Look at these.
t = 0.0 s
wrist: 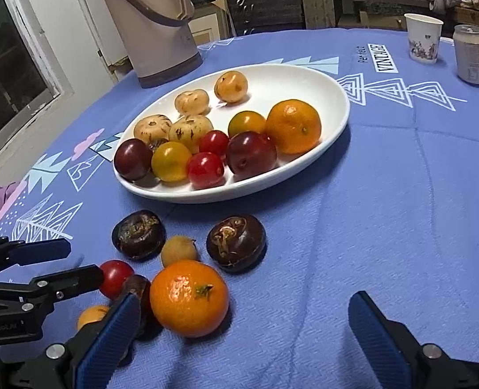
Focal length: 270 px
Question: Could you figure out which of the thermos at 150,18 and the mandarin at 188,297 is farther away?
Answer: the thermos

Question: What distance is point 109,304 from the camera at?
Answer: 185 millimetres

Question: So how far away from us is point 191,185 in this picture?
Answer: 246 millimetres

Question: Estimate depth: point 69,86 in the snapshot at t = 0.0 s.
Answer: 1230 millimetres

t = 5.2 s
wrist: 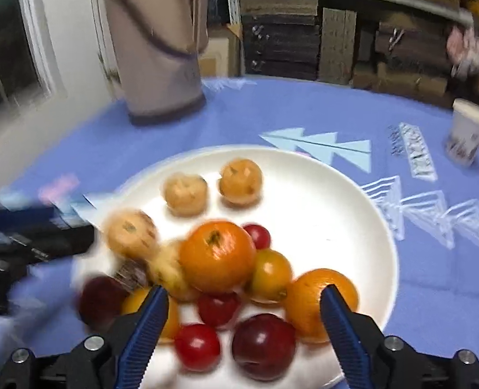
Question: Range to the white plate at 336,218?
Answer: 239 millimetres

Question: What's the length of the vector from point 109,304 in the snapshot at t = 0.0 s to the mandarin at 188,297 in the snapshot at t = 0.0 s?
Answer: 98 millimetres

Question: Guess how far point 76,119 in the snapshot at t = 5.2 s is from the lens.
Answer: 1253 millimetres

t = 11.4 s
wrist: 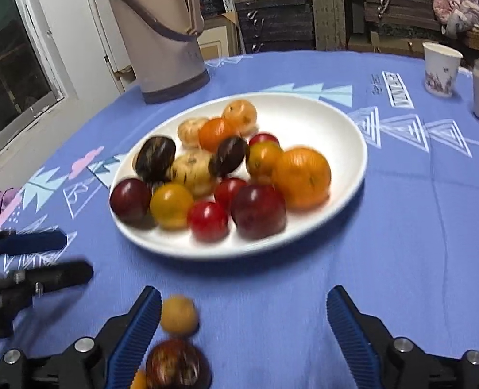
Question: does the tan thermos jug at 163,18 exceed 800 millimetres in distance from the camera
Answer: no

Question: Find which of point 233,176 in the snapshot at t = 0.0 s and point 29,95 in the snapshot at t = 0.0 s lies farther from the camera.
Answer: point 29,95 in the snapshot at t = 0.0 s

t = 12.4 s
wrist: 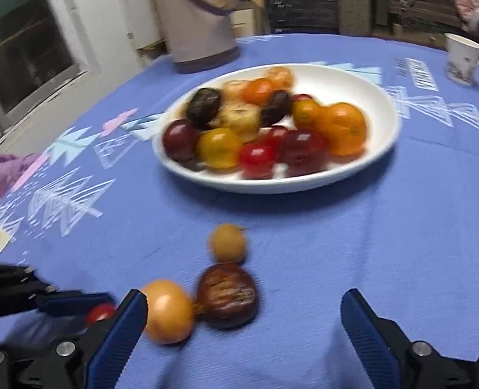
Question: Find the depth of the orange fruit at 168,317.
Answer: 140 millimetres

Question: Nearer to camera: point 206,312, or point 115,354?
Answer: point 115,354

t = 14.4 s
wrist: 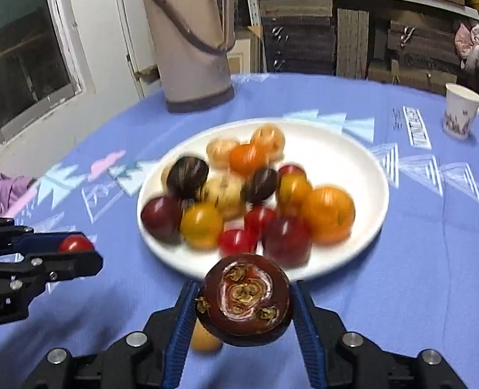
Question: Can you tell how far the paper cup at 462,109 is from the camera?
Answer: 324 millimetres

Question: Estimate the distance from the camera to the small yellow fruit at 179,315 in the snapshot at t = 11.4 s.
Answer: 157 millimetres

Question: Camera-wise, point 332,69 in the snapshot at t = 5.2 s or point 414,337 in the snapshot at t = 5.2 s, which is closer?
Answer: point 414,337 in the snapshot at t = 5.2 s

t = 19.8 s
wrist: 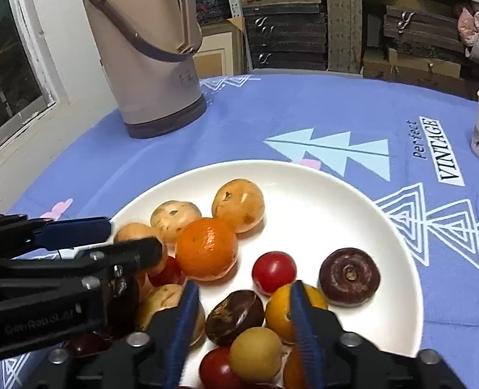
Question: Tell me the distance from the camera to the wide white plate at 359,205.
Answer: 199 millimetres

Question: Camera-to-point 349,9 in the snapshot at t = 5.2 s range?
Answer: 983 millimetres

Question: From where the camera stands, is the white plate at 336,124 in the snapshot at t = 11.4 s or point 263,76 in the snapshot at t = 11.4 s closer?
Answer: the white plate at 336,124 in the snapshot at t = 11.4 s

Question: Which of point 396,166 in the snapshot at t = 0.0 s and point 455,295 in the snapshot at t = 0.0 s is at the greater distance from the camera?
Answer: point 396,166 in the snapshot at t = 0.0 s

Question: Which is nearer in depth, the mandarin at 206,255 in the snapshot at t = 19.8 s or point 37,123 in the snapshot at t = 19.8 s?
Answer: the mandarin at 206,255 in the snapshot at t = 19.8 s

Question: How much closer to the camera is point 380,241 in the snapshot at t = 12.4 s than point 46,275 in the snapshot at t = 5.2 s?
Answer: 56 millimetres

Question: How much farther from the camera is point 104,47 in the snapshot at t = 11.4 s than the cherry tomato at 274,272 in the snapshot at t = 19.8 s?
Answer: 1134 millimetres

